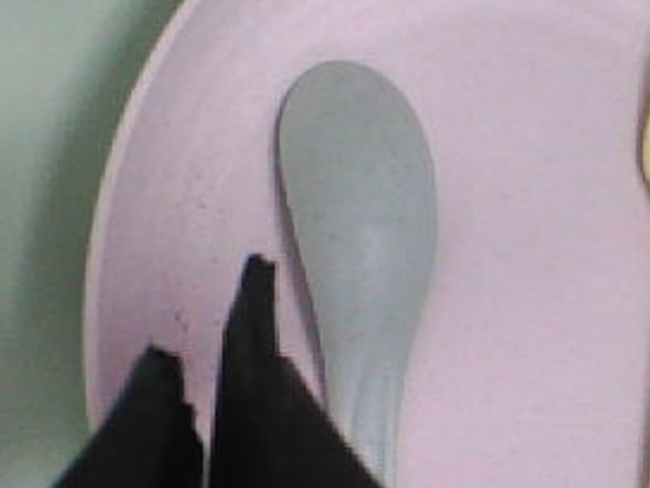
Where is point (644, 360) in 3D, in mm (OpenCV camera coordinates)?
(77, 28, 294)

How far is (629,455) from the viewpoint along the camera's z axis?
28.9 centimetres

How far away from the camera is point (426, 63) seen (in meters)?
0.274

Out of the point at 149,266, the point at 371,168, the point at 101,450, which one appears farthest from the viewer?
the point at 371,168

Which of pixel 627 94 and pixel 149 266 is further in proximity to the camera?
pixel 627 94

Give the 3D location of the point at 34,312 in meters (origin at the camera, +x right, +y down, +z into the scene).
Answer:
(-0.058, 0.014, 0.231)

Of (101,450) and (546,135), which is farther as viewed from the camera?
(546,135)

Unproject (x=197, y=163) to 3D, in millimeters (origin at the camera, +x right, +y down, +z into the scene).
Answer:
(-26, -16, 239)

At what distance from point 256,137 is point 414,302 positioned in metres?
0.050

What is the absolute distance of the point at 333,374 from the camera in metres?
0.249

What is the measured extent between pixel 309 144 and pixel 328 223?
0.017m

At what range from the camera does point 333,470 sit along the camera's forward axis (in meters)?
0.096

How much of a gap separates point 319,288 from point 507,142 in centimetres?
6.7

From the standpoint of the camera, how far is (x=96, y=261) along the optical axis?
0.209 metres

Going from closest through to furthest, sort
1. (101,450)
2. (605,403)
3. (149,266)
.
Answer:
(101,450) < (149,266) < (605,403)

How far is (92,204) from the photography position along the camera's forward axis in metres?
0.238

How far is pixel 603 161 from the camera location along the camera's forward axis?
0.971ft

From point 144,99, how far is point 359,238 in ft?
0.192

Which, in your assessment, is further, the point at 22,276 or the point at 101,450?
the point at 22,276

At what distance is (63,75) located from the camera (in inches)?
9.37

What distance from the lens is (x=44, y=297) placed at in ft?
0.761

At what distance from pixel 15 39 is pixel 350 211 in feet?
0.256

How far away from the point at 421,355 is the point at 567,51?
8.7cm
